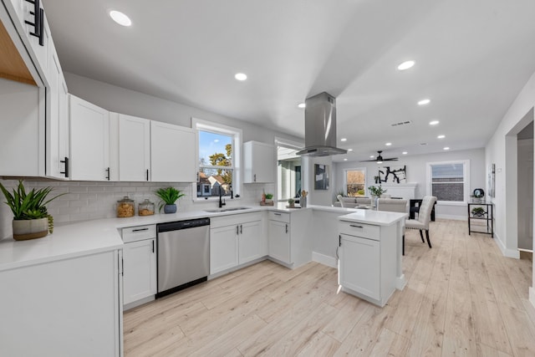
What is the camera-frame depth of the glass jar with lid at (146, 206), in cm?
268.4
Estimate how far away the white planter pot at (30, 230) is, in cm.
145.0
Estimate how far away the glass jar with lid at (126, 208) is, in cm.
257.2
